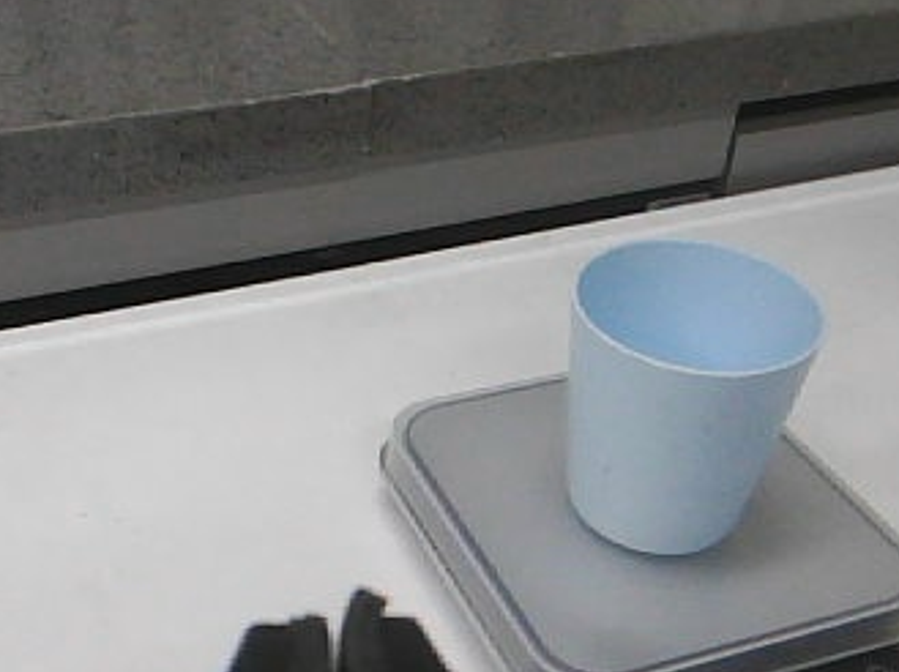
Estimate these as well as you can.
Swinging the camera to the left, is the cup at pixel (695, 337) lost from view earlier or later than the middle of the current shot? earlier
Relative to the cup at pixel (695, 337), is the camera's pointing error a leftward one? yes
